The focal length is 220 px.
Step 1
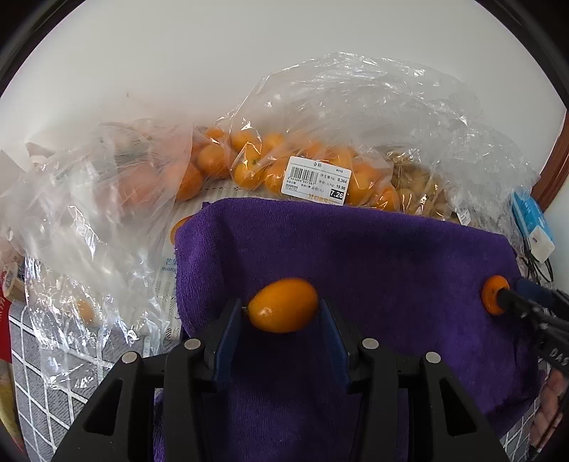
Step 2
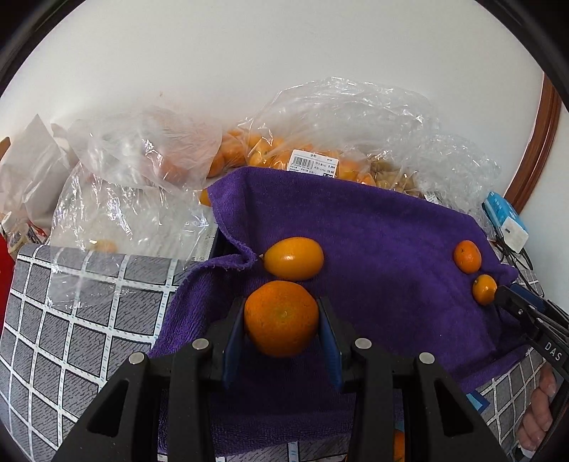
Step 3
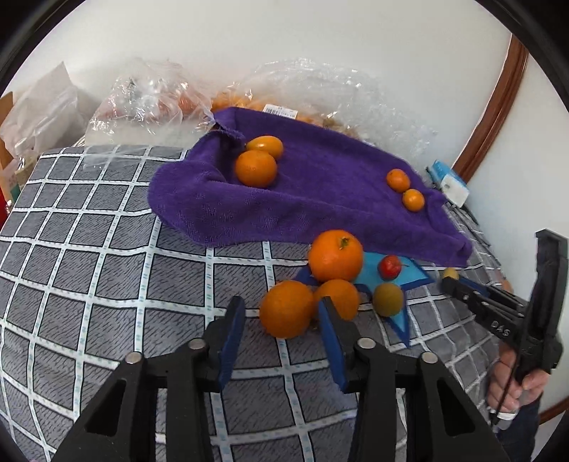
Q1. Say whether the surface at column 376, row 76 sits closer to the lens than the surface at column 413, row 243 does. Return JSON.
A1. {"value": false}

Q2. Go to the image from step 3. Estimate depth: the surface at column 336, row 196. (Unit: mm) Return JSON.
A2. {"value_mm": 236}

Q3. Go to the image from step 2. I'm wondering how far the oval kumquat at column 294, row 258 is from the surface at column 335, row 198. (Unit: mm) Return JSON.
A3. {"value_mm": 99}

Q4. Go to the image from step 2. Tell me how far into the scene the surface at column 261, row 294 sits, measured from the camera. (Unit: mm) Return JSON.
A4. {"value_mm": 106}

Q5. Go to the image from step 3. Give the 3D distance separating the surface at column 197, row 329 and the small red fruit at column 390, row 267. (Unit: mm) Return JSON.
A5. {"value_mm": 161}

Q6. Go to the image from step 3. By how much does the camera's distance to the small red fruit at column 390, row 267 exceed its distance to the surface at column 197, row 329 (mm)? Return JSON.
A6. {"value_mm": 64}

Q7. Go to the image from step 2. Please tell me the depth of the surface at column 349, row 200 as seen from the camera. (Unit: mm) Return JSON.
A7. {"value_mm": 214}

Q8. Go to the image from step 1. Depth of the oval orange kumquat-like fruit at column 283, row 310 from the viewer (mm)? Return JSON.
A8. {"value_mm": 103}

